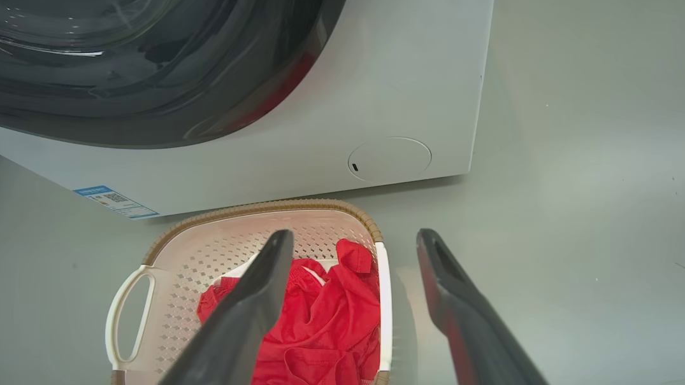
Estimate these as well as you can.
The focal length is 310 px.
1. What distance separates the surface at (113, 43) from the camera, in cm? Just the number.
30
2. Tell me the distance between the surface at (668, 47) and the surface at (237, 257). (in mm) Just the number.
772
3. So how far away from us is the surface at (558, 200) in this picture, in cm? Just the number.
42
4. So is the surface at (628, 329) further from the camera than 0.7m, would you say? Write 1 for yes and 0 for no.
0
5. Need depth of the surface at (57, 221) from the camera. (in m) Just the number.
0.77
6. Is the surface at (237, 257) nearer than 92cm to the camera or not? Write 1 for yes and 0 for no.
1
